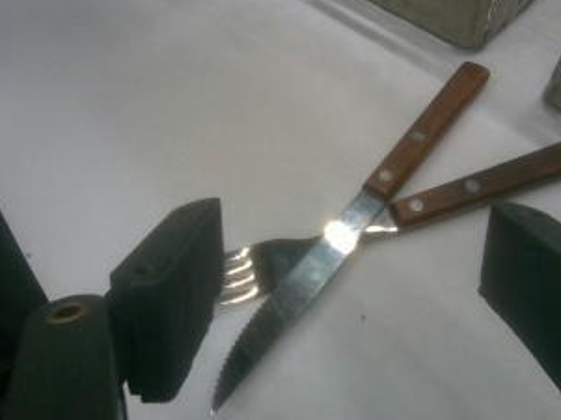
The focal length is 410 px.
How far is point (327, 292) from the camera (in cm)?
17.2
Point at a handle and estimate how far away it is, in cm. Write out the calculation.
Location: (466, 83)
Edge pixels: (415, 120), (438, 139)
Size in the image = sqrt((438 - 415)^2 + (139 - 120)^2) = 30 px
True size ≈ 1.5 cm
Depth = focal length * true size / size in the image = 410 * 1.5 / 30 = 20.5 cm
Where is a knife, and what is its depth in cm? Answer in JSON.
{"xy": [286, 305], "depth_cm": 16.5}
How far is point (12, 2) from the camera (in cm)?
30.8
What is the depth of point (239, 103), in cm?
23.1
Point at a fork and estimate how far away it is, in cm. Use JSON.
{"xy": [258, 266], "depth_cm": 17.9}
